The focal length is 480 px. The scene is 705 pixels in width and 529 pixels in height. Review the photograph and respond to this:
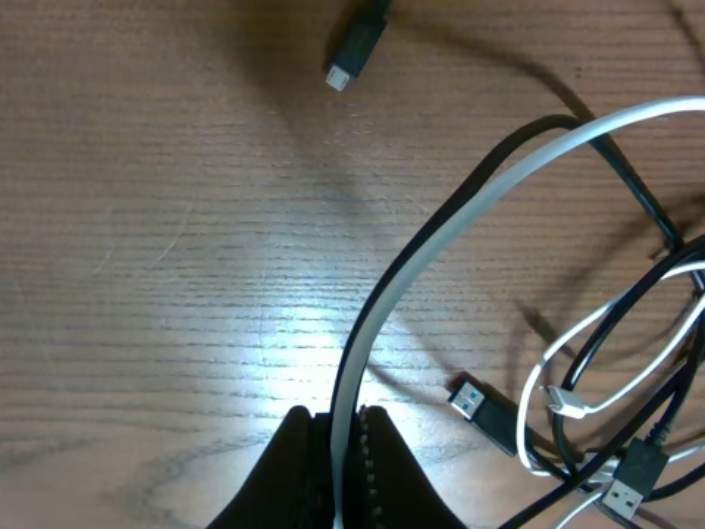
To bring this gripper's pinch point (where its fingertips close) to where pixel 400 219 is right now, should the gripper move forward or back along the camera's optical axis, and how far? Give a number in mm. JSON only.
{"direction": "forward", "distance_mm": 86}

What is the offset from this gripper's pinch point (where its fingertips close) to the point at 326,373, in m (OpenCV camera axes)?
(-0.007, 0.012, 0.105)

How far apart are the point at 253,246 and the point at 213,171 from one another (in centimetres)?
3.1

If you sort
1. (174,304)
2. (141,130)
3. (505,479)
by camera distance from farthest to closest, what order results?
1. (505,479)
2. (174,304)
3. (141,130)

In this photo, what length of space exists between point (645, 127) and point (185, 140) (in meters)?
0.167

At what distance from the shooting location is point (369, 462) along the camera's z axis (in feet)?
0.236

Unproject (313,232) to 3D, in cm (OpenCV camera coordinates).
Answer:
(-1.5, -1.2, 17.9)

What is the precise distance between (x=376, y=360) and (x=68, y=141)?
0.141m

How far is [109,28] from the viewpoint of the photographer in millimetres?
151

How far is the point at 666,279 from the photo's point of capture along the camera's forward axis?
201 millimetres

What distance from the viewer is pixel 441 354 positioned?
20.2 cm

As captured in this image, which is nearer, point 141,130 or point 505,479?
point 141,130

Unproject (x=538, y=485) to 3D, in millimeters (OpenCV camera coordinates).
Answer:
(90, 107, 232)

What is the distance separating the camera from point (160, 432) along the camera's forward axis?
202 mm

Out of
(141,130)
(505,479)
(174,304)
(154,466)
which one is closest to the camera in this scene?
(141,130)

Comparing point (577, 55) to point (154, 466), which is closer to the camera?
point (577, 55)

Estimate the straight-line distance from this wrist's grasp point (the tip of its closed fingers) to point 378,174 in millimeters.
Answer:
105

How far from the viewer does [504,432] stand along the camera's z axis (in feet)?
0.695

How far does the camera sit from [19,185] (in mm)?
163

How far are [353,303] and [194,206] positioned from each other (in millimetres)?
71

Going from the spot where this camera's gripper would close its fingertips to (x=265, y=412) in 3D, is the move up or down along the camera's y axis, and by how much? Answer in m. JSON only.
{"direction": "down", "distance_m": 0.029}

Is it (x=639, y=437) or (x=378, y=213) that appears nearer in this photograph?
(x=378, y=213)

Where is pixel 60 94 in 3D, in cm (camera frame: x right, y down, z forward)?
(-9.8, -5.7, 15.5)

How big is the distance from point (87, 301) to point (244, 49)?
111mm

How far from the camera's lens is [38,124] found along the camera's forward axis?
0.158 m

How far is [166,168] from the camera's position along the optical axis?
16.7 cm

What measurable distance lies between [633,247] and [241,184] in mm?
157
